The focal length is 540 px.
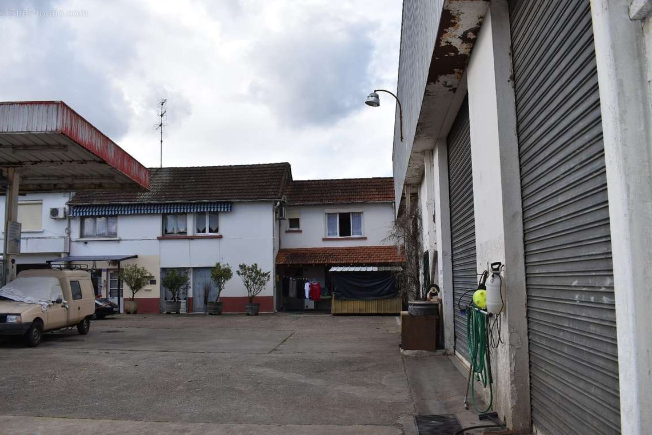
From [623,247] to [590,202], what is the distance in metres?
0.85

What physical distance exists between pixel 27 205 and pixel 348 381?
26.5 meters

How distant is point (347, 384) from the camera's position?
8.18m

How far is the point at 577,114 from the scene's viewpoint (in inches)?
146

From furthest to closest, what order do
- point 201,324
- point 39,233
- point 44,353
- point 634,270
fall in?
point 39,233
point 201,324
point 44,353
point 634,270

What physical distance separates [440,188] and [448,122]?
4.40 feet

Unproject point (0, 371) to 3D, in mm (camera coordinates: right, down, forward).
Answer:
(-5602, 2650, 9312)

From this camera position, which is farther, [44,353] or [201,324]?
[201,324]

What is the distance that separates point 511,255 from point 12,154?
45.5 feet

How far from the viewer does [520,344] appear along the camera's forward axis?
498cm

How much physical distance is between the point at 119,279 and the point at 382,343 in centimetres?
1817

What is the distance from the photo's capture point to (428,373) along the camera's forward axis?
343 inches

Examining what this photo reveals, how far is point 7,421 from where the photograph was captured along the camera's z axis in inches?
238

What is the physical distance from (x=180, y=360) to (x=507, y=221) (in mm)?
7582

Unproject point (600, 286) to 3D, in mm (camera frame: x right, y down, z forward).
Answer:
(1722, 431, 3362)

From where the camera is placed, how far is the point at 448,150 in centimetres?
1036

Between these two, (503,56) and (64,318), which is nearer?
(503,56)

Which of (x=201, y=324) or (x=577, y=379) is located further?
(x=201, y=324)

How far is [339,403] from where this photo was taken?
697 centimetres

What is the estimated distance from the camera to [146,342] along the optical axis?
13.7 metres

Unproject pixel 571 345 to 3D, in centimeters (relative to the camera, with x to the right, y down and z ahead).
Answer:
(178, 93, 388)

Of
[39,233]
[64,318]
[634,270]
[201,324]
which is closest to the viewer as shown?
[634,270]

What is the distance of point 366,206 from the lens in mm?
28799
